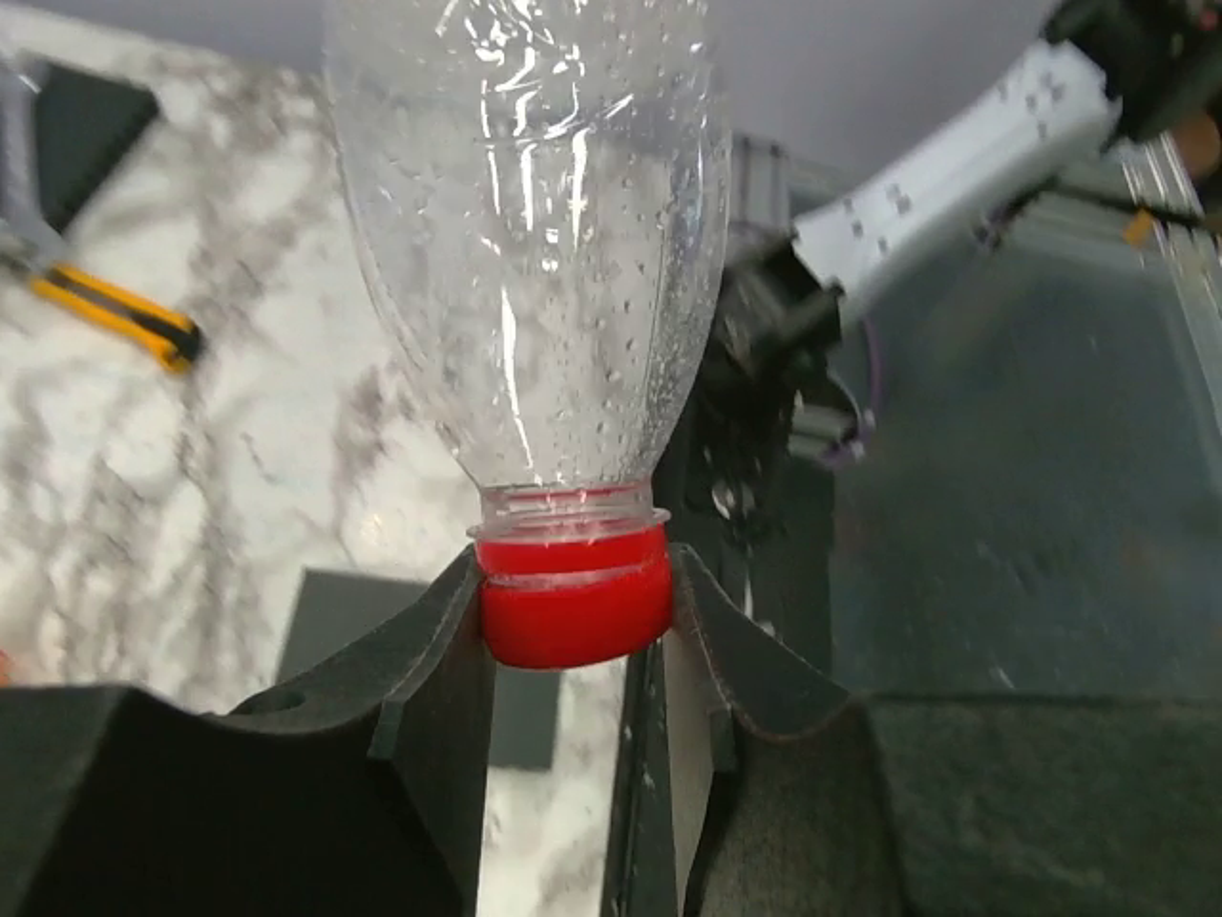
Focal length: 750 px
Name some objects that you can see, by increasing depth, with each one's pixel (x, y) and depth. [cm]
- dark gray square: [333, 610]; 43.3 cm
- yellow utility knife: [174, 339]; 50.3 cm

